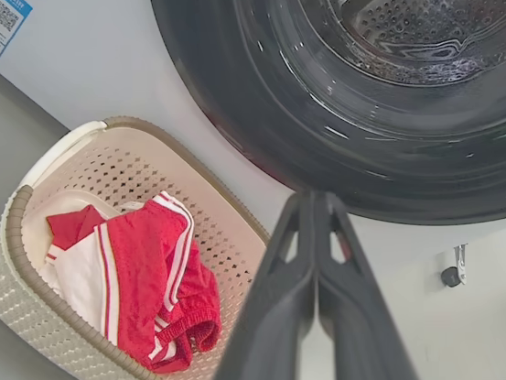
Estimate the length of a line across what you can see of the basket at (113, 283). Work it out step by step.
True size ≈ 22.6 cm
Endpoints: (69, 372), (182, 147)
Size in the image = sqrt((182 - 69)^2 + (372 - 147)^2) = 252 px
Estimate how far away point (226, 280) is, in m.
0.536
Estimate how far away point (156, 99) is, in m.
0.466
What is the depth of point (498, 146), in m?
0.408
